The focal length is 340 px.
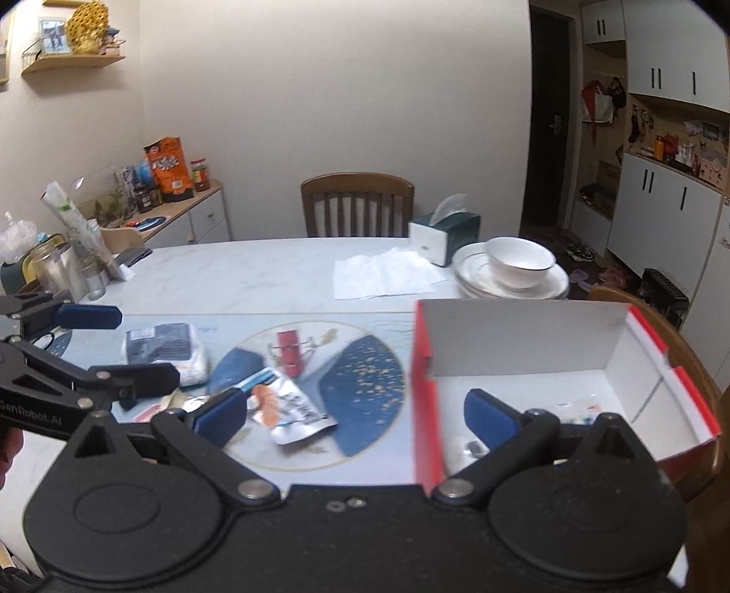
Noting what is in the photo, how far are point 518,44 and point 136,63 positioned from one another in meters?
1.582

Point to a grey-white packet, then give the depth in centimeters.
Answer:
[164, 349], 38.0 centimeters

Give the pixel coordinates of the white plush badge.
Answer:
(465, 450)

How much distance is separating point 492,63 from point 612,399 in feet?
4.131

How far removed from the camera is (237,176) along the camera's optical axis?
128.1cm

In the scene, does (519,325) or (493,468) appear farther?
(519,325)

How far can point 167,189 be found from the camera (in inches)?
43.36

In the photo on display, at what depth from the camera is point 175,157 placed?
1031mm

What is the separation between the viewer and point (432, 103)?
3.601ft

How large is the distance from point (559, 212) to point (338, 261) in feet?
9.779

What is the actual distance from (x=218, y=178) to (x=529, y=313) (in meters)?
1.355

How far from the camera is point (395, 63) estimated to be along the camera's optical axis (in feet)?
3.328

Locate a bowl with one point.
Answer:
(516, 266)

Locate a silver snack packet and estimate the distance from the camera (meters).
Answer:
(288, 410), 0.339 meters

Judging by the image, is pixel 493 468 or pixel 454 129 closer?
pixel 493 468

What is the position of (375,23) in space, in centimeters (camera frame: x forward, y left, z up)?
(92.2, -6.6, 107.4)

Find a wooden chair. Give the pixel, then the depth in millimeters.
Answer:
(359, 205), 1335 millimeters

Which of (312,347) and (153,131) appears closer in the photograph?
(312,347)

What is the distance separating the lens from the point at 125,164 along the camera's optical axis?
103.0 cm

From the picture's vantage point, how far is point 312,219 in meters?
1.347

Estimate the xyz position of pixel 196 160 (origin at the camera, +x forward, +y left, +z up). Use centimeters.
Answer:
(116.1, 65.2, 61.2)

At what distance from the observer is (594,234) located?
2.266 metres
